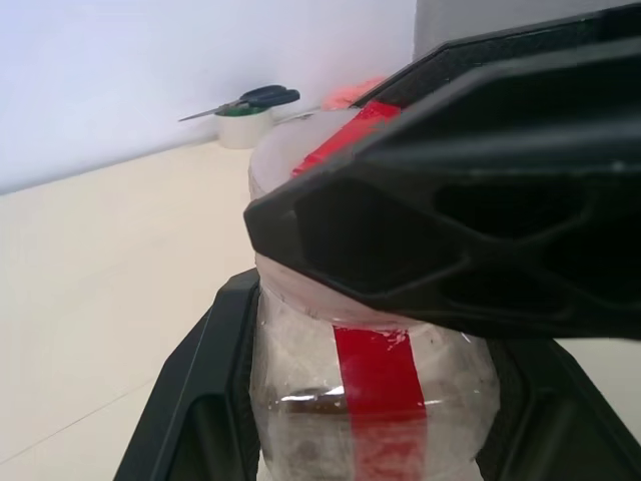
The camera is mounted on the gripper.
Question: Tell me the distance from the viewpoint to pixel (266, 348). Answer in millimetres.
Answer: 67 millimetres

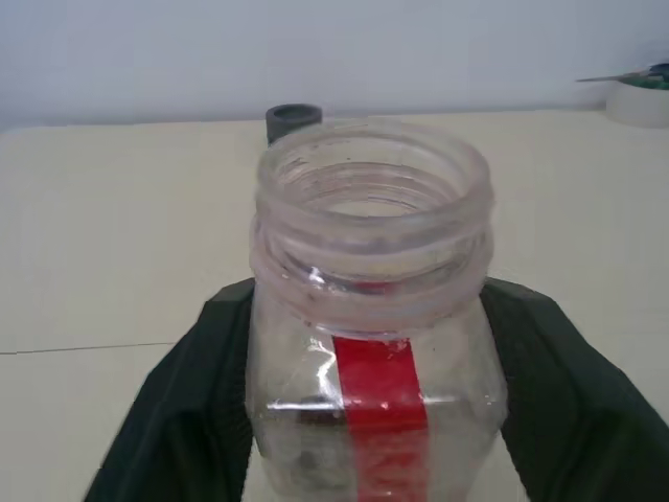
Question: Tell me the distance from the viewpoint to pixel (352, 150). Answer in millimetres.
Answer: 79 millimetres

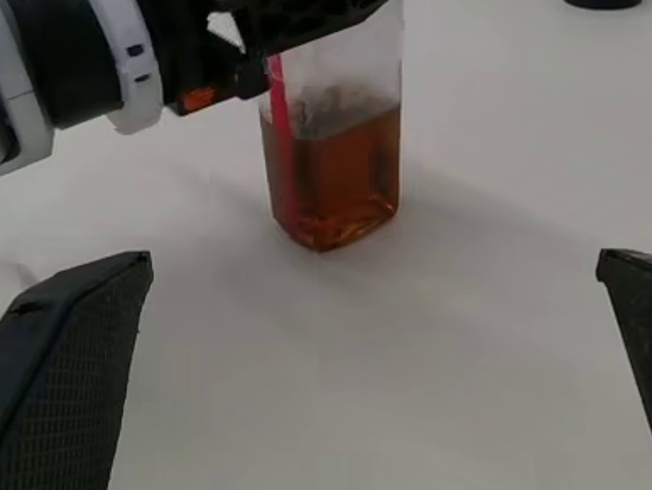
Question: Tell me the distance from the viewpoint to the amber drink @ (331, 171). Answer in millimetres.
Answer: 274 millimetres

